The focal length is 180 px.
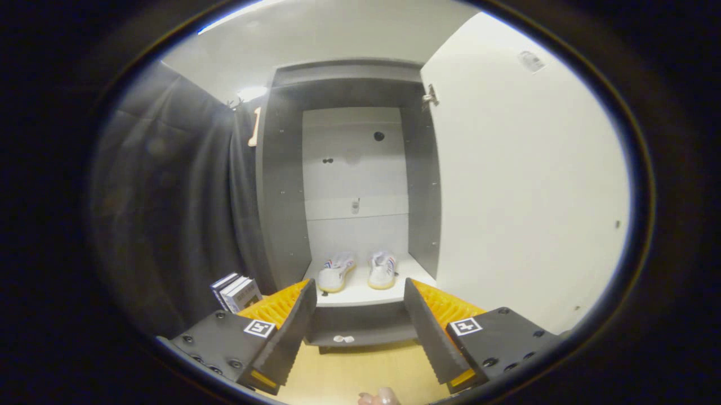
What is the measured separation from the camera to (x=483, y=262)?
23.2 cm

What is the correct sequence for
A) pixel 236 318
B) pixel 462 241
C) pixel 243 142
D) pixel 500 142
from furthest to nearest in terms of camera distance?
pixel 243 142 > pixel 462 241 > pixel 500 142 > pixel 236 318

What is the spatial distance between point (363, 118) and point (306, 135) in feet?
0.684

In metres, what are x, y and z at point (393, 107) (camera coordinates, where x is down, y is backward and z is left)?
(-0.398, -0.529, -0.093)

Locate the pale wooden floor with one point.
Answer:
(360, 377)

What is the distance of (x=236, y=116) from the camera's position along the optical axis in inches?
29.88

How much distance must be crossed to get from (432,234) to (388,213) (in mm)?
227

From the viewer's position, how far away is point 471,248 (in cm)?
26.6

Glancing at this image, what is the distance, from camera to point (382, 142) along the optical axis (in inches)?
23.29

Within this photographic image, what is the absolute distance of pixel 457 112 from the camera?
24.4cm

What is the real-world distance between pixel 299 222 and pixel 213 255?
0.534 metres

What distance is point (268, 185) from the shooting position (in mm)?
313

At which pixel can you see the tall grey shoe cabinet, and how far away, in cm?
(281, 185), 38.1 cm

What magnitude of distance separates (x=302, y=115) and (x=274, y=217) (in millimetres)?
440

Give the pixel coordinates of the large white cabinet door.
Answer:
(524,185)

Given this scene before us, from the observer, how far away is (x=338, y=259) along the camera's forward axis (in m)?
0.521

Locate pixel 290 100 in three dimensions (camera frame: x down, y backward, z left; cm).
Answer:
(-33.8, -38.5, 20.4)

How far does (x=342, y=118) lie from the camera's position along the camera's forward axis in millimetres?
565

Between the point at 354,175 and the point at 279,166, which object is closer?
the point at 279,166
